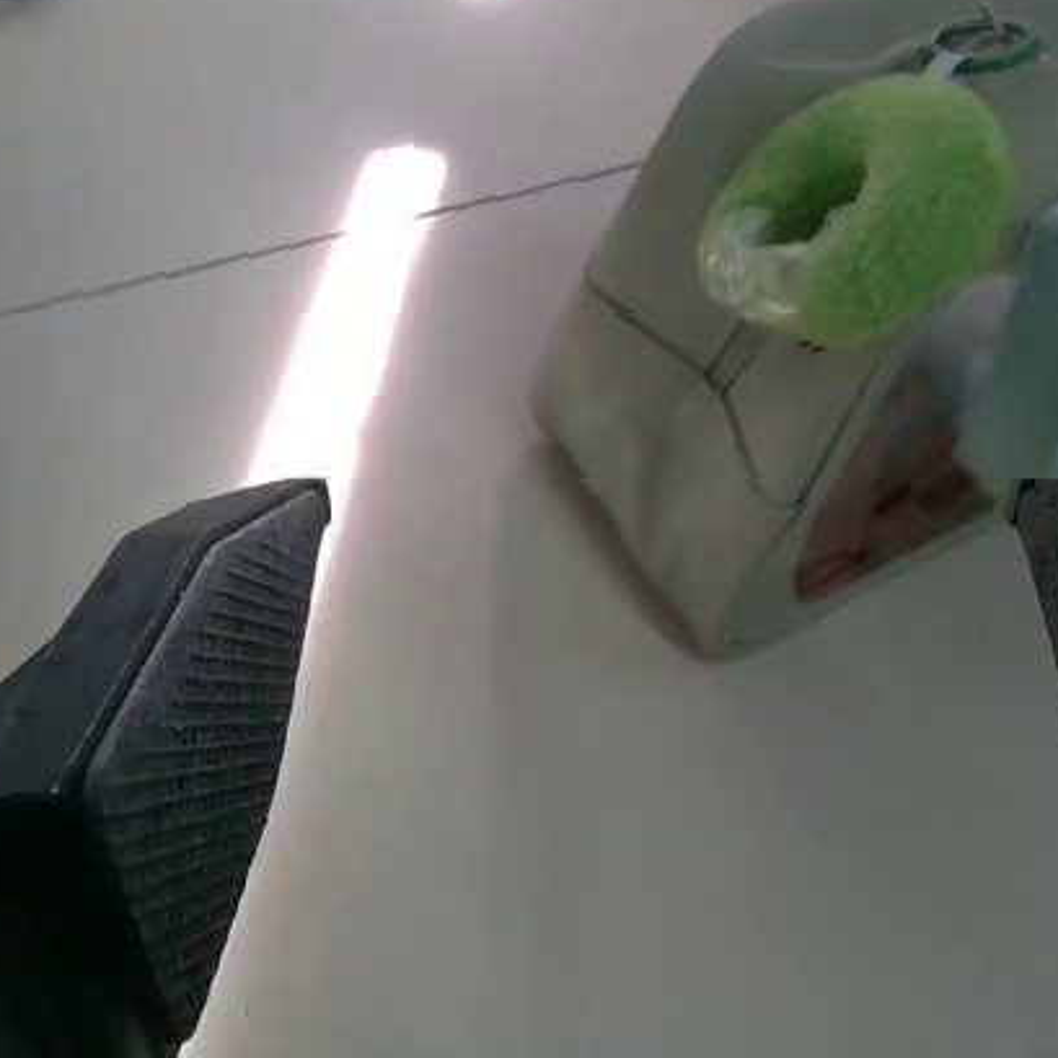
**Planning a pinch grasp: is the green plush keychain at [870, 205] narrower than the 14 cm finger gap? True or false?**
True

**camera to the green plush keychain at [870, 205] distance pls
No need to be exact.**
~18 cm

